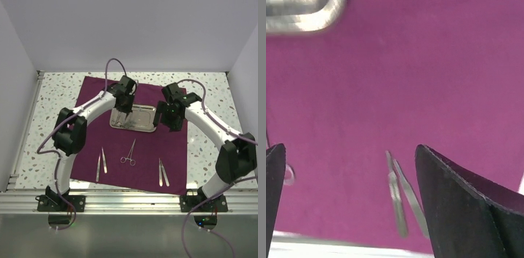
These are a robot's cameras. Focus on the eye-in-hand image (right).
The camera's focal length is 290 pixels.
- What is the forward (approach-axis) distance from the jaw tips to the blurred tray at pixel (333, 4)?
- 131 millimeters
- Horizontal alignment with the blurred tray at pixel (333, 4) requires moving which way, left or right?
- Left
